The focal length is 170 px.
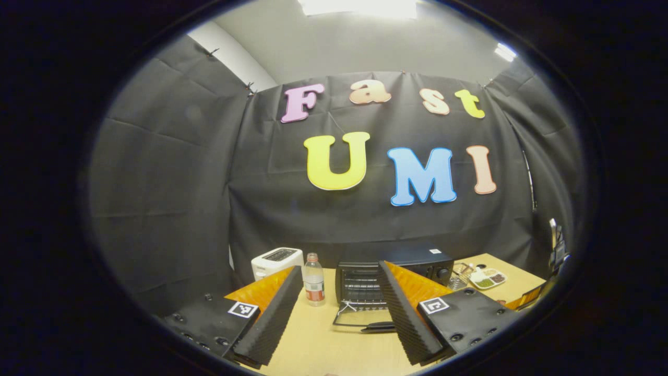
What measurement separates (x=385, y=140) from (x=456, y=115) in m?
0.557

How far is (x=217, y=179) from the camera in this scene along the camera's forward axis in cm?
76.5

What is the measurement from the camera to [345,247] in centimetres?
77.8

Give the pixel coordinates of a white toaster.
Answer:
(277,262)

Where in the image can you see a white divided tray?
(489, 278)

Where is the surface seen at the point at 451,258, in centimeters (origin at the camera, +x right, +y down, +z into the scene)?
(34.8, 22.4, 37.0)

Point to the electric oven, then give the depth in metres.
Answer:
(416, 264), 0.386 metres

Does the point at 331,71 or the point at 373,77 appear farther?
the point at 331,71

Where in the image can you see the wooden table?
[312,344]

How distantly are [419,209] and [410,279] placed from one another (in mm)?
722

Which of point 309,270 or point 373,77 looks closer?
point 309,270

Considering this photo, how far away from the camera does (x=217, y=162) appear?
0.774m

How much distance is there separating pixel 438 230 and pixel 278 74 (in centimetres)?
252.7

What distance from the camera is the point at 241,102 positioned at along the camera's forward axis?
951mm

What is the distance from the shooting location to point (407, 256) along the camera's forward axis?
0.449 m

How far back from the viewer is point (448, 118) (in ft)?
2.421

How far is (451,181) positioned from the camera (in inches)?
27.99

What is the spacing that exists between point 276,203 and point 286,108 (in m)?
0.692

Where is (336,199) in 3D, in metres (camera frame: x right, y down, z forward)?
(0.013, 0.042, 0.804)

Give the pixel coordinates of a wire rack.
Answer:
(458, 277)

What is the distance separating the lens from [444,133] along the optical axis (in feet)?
2.436

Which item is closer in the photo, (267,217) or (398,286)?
(398,286)

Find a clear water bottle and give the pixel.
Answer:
(313, 279)
